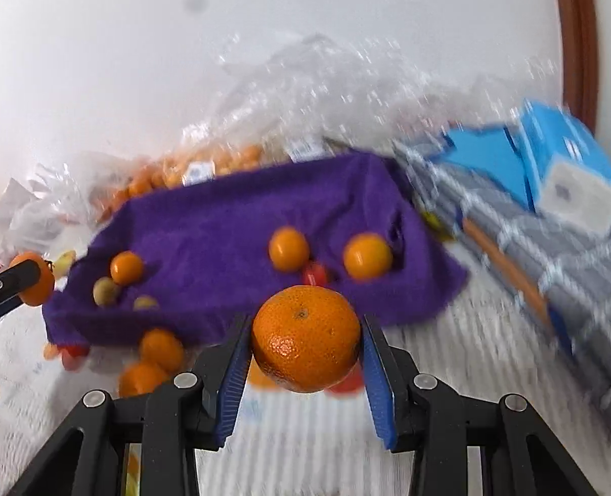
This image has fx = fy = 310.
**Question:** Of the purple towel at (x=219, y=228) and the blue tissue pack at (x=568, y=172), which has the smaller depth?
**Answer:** The blue tissue pack is closest.

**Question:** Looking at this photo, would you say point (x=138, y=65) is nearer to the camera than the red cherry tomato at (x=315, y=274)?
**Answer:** no

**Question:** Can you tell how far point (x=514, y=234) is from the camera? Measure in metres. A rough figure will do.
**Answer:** The depth is 0.17 m.

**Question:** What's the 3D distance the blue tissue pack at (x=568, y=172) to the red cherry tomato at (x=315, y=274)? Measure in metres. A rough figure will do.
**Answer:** Close to 0.22 m.

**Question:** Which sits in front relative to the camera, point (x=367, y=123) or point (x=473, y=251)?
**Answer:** Going with point (x=473, y=251).

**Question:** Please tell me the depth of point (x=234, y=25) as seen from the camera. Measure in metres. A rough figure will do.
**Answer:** Roughly 0.38 m.

